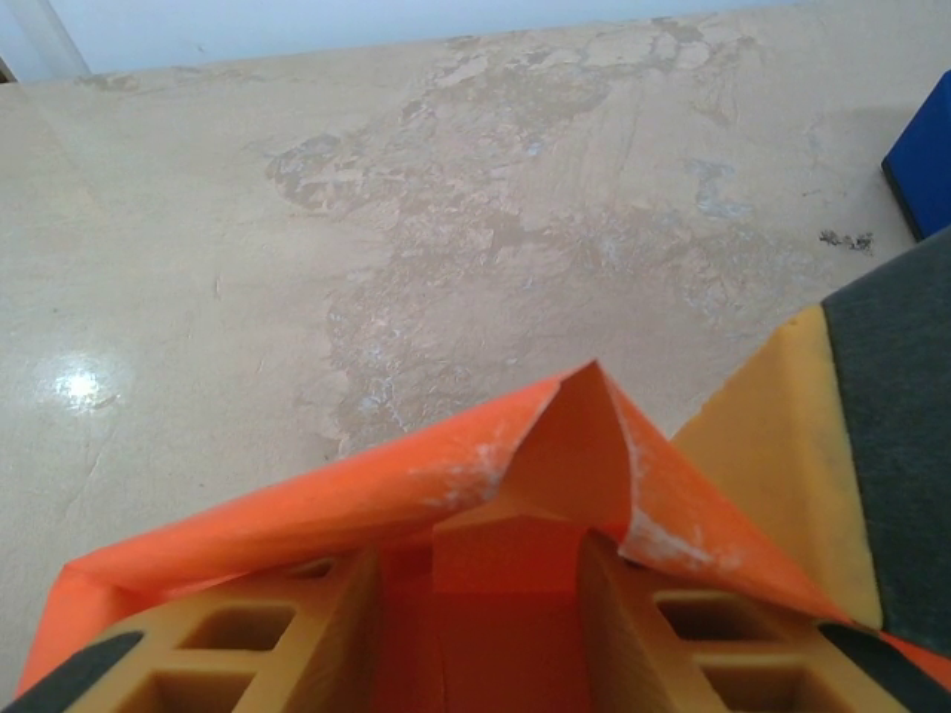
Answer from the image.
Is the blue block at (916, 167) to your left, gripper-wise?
no
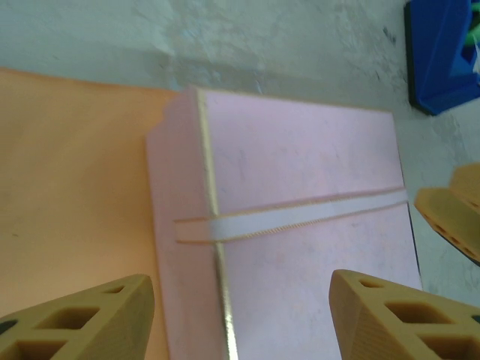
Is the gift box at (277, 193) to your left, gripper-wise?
no
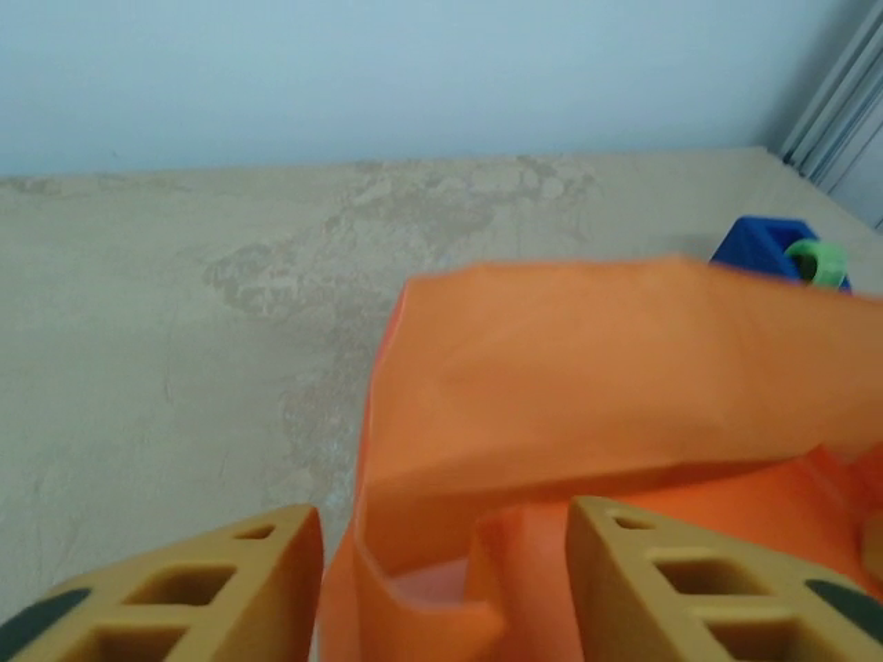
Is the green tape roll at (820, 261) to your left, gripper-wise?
no
